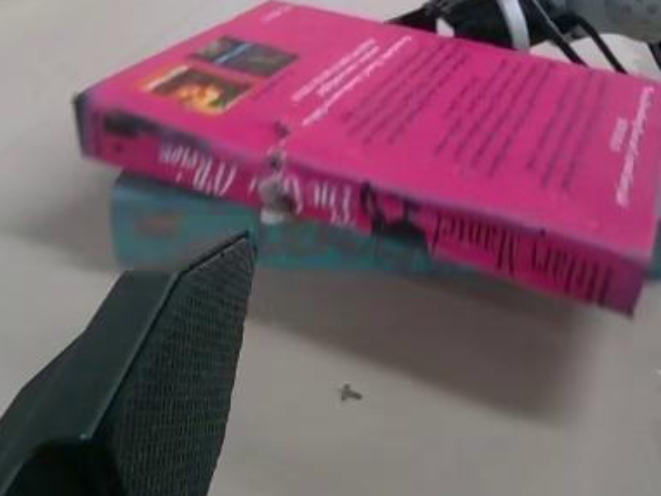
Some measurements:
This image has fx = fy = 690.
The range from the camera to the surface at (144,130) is 277 mm.
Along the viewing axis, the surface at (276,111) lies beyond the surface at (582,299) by 54 mm.
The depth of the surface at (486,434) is 230 mm.
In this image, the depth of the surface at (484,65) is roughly 333 mm.
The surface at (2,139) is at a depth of 383 mm.
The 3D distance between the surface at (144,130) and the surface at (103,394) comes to 225 mm.
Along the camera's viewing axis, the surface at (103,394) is 66 mm out.
